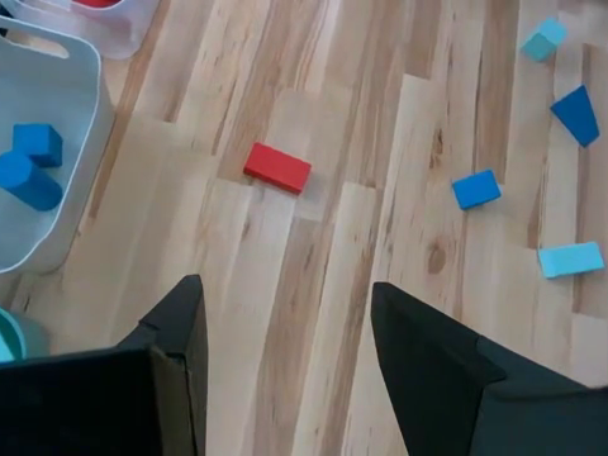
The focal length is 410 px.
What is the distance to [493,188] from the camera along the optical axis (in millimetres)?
419

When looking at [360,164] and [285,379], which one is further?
[360,164]

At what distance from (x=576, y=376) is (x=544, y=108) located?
298mm

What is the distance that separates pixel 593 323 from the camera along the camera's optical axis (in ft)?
1.44

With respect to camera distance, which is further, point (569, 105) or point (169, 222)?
point (569, 105)

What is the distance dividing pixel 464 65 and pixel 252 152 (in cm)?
27.6

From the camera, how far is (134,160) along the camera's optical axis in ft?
1.26

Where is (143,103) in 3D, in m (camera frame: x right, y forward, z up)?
(-0.159, 0.400, 0.124)

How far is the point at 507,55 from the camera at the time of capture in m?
0.50

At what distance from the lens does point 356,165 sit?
42.8 centimetres

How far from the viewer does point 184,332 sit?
0.216ft

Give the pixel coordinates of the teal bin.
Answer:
(17,332)

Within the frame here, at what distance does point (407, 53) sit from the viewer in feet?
1.55

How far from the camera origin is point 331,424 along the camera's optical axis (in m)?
0.36

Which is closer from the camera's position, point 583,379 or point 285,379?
point 285,379

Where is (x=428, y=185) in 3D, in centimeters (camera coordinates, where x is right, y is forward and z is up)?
(13.1, 43.9, 4.5)

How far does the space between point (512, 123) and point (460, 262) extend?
0.593ft

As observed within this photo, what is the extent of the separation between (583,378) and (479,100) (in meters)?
0.31
